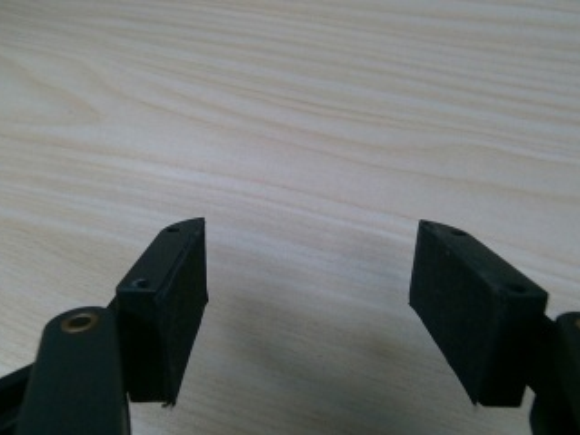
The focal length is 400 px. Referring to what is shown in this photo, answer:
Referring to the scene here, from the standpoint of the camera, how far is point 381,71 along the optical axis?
172 mm

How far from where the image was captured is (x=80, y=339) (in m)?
0.059

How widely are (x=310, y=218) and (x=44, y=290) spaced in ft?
0.294

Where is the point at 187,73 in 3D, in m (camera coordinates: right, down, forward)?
(-0.044, -0.062, 0.168)

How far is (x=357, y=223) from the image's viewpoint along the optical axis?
5.40 inches

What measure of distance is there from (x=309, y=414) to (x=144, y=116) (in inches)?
4.87

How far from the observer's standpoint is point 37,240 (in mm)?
129

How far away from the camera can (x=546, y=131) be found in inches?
6.28

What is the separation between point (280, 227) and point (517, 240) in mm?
81

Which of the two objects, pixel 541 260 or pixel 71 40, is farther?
pixel 71 40

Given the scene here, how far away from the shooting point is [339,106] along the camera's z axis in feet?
0.533

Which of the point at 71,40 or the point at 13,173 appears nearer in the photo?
the point at 13,173

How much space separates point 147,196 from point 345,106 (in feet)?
0.283

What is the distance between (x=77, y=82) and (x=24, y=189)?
55mm

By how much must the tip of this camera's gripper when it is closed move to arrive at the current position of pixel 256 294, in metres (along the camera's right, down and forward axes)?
(-0.014, 0.018, 0.011)

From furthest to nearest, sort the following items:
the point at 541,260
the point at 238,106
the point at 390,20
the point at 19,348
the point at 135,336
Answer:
the point at 390,20 → the point at 238,106 → the point at 541,260 → the point at 19,348 → the point at 135,336

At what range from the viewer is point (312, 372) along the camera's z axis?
11.4 cm

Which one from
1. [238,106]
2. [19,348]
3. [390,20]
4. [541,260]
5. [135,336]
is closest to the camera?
[135,336]

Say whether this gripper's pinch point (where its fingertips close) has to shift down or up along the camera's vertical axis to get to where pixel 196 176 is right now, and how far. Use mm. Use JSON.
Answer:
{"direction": "up", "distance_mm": 21}

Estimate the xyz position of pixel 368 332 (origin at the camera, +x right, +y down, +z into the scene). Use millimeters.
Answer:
(24, 35, 120)

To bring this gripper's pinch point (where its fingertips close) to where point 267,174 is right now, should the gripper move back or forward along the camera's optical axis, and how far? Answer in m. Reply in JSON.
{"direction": "forward", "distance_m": 0.032}

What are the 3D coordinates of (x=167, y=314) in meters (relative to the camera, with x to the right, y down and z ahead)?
(-0.022, 0.017, 0.068)

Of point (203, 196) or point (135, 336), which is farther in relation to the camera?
point (203, 196)

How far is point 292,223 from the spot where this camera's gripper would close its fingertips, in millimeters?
24

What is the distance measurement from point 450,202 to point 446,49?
81 mm

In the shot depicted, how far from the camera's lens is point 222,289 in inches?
4.87

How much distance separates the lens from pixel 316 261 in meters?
0.130
